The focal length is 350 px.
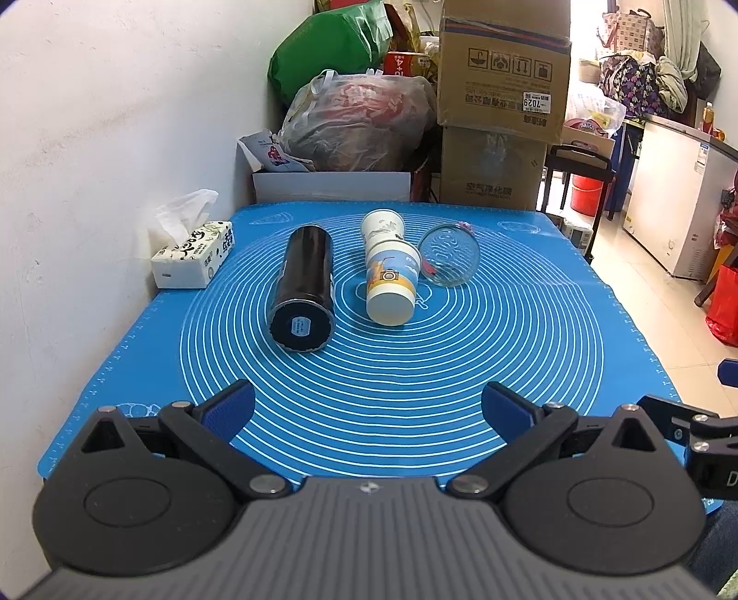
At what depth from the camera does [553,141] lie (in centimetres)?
58.3

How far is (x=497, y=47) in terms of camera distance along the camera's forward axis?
0.49 meters

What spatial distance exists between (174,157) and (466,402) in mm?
561

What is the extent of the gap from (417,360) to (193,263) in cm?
32.6

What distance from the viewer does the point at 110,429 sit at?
0.235ft

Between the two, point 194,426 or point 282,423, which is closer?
point 194,426

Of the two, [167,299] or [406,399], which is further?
[167,299]

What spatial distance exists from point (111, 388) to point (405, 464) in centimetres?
32.3

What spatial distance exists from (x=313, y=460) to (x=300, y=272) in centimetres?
19.9

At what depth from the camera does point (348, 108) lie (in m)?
0.71

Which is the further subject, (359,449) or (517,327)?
(517,327)

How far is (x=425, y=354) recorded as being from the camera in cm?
35.5

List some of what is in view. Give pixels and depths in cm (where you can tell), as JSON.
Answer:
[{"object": "black tumbler", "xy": [305, 286], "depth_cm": 34.5}, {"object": "blue mat", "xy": [415, 369], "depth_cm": 33.7}, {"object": "clear glass cup", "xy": [450, 254]}, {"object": "tissue box", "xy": [194, 254], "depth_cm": 43.1}]

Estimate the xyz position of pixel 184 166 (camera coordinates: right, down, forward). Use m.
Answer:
(-0.328, -0.234, 0.506)

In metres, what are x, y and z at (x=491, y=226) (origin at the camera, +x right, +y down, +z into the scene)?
(0.233, -0.143, 0.631)

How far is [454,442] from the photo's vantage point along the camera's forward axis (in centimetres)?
26.6

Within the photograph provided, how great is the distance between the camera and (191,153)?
0.52 metres

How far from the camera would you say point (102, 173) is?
0.32 metres
